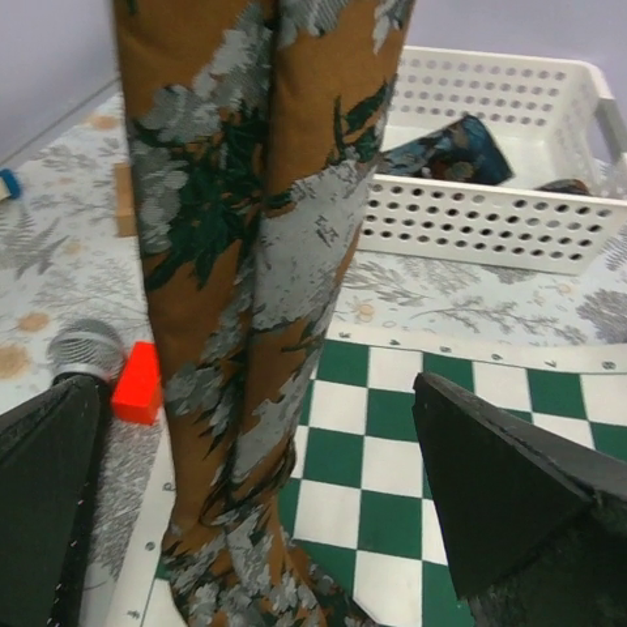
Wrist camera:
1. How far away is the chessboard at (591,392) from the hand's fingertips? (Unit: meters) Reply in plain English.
It's 0.335 m.
